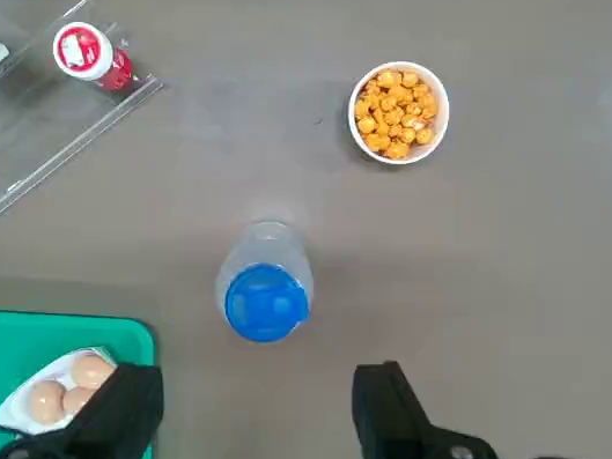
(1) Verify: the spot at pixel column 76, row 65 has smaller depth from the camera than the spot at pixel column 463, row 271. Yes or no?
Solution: Yes.
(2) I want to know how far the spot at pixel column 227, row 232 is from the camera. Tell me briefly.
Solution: About 59 cm from the camera.
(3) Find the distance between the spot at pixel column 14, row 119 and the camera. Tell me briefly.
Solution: Roughly 56 cm.
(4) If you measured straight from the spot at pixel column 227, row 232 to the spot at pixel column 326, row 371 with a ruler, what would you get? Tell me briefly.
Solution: 24 cm or so.
